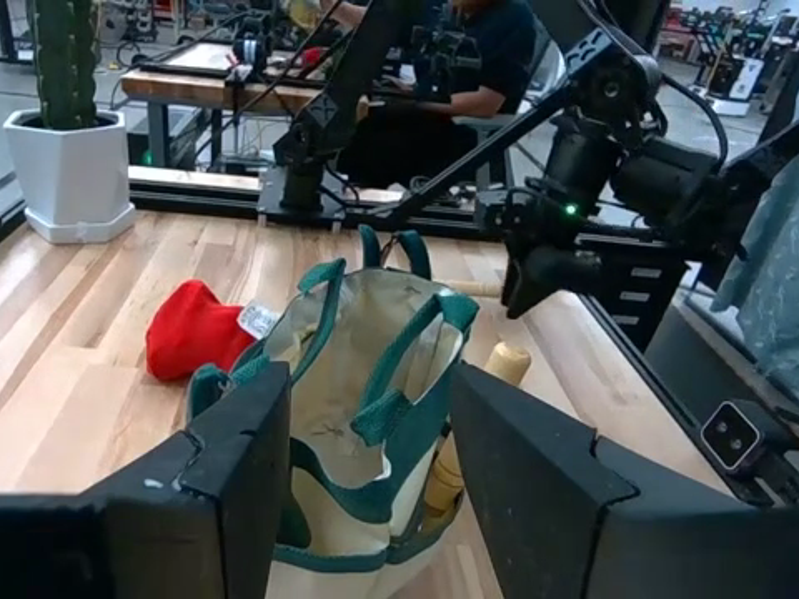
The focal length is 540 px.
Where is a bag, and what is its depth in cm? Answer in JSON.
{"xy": [365, 423], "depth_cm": 23.7}
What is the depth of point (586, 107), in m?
0.504
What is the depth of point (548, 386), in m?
0.521
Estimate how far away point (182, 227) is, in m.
0.746
